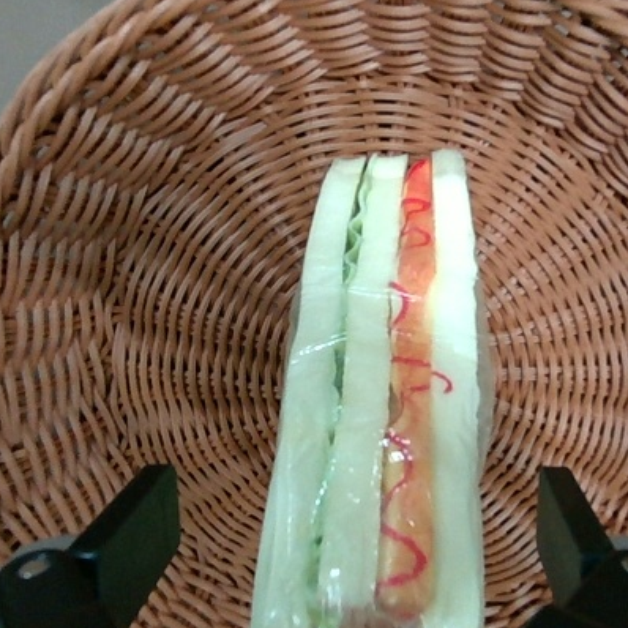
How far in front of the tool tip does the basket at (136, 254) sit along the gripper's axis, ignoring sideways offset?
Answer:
approximately 0.080 m
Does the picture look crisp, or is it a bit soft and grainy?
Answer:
A bit soft and grainy
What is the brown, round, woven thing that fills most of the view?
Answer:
A wicker basket
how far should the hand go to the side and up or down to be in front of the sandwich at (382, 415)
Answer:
0.006 m right; 0.020 m up
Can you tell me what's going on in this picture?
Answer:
A plastic-wrapped sandwich with a sausage-like filling and red sauce lies in a brown woven basket, with two dark gripper fingers at the lower edges.
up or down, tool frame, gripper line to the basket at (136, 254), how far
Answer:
0.049 m up
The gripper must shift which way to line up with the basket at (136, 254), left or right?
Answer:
left
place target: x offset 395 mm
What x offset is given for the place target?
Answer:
395 mm
